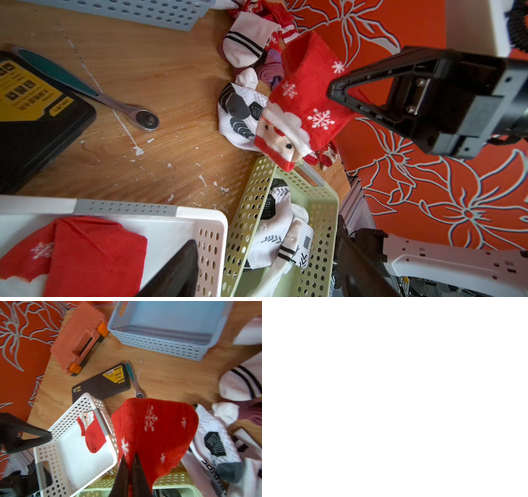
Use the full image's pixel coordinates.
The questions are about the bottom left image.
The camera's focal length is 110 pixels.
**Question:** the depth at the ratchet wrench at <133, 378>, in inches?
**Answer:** roughly 14.4 inches

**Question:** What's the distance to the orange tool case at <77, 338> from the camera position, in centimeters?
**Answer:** roughly 44.3 centimeters

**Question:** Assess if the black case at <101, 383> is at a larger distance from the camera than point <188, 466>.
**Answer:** yes

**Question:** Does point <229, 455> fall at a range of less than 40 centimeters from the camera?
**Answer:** yes

